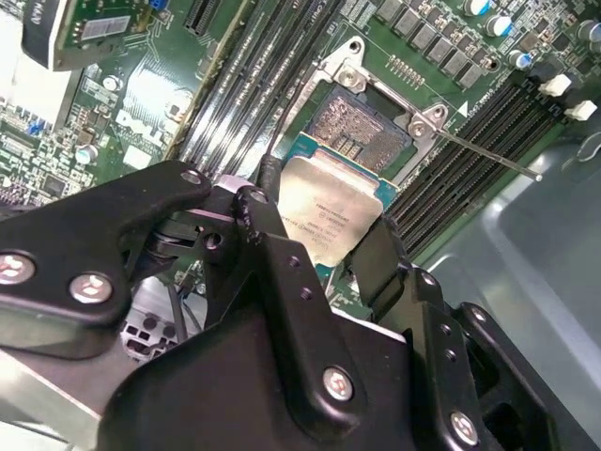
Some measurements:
Find the depth of the spot at x=477, y=348. Round it. 10 cm, roughly.
Find the depth of the bare contact field near x=356, y=127. Round it. 20 cm, roughly.
Find the depth of the lever rod near x=488, y=155. Round it. 20 cm, roughly.
Find the depth of the spot at x=117, y=346. Round it. 6 cm, roughly.
Find the depth of the spot at x=209, y=227. Round it. 10 cm, roughly.
Find the depth of the spot at x=241, y=151. Round it. 21 cm, roughly.
What's the distance to the spot at x=381, y=278 from the camera position? Round it. 13 cm from the camera.
